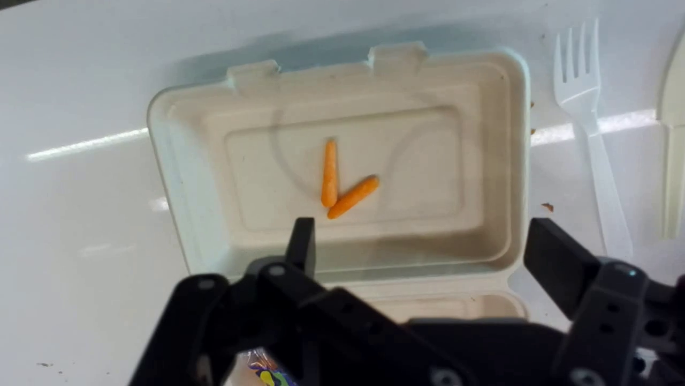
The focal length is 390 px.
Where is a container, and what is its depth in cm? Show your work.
Location: (421, 113)
Endpoints: (163, 180), (527, 180)
Apparent size = 527 − 163 = 364 px
Actual size ≈ 22.5 cm
Distance = focal length × actual size / apparent size = 390 × 22.5 / 364 = 24.1 cm
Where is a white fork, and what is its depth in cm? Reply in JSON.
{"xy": [576, 87], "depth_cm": 24.5}
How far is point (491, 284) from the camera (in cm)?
26.1
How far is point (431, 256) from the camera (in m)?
0.284
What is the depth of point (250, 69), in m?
0.232
